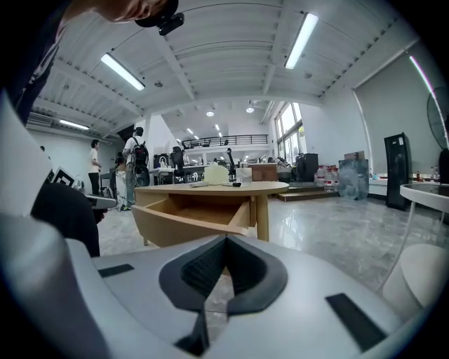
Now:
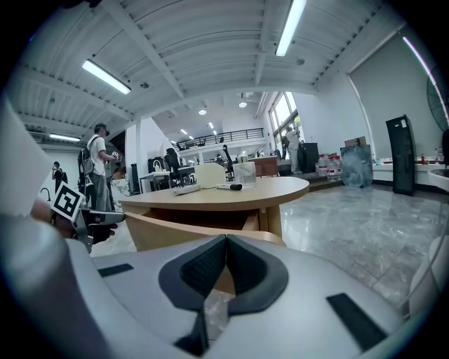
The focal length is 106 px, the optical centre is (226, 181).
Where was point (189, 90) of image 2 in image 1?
[200, 92]
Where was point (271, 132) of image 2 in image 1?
[275, 140]
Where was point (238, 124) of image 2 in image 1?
[244, 128]
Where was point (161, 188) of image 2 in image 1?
[164, 183]
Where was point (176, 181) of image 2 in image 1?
[179, 179]
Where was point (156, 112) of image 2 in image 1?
[167, 110]
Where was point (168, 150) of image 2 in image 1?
[174, 148]
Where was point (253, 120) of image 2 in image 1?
[259, 126]
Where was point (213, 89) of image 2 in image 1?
[223, 94]
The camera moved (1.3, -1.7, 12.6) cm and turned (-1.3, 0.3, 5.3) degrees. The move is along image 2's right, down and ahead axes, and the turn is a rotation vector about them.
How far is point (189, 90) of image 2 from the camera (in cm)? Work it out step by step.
Same point in image 1: (200, 92)
Lens distortion: too large to triangulate
Estimated depth ~ 223.8 cm
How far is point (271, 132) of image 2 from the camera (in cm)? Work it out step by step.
Same point in image 1: (275, 140)
Lens distortion: too large to triangulate
Estimated depth ~ 590.5 cm
